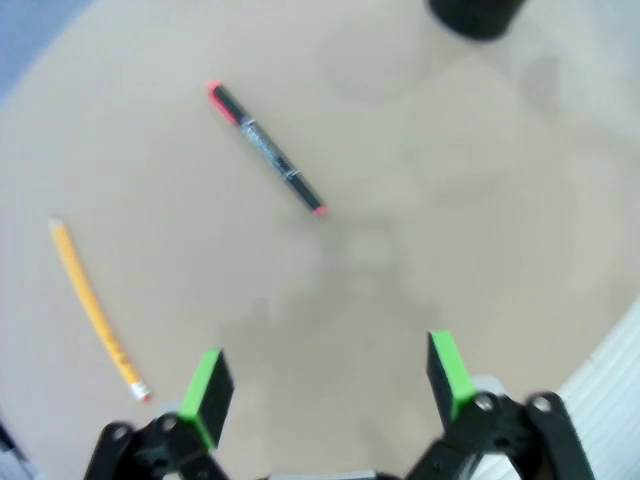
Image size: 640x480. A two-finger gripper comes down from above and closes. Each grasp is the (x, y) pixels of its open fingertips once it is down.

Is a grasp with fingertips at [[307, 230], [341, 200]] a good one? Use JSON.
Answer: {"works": false, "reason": "slips"}

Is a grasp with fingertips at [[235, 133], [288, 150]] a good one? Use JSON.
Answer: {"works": false, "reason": "slips"}

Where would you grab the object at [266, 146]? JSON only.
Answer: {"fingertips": [[248, 160], [281, 132]]}

